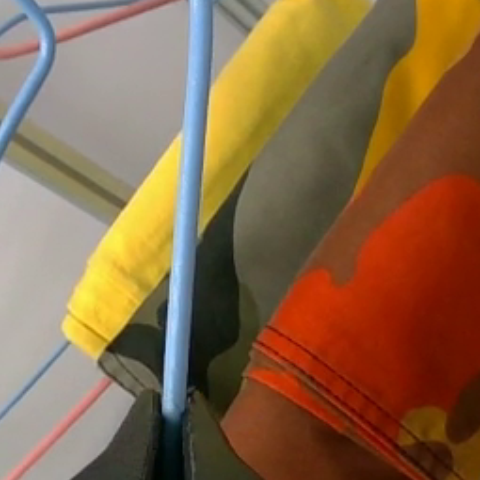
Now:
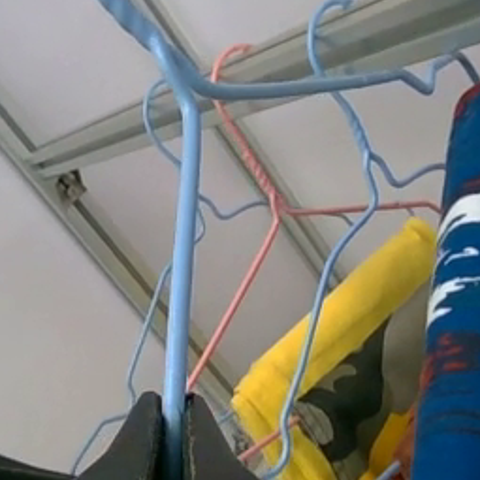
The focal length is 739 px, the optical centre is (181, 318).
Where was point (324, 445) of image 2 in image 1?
hidden
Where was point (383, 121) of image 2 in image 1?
out of view
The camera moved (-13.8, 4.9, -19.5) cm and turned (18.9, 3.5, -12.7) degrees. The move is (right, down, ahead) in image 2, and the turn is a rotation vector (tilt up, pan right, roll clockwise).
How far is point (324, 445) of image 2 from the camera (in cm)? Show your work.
In image 1: hidden, so can't triangulate
Depth by eye ≈ 47.3 cm
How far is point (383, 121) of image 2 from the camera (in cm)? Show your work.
In image 1: out of view, so can't triangulate
Depth by eye ≈ 84.0 cm
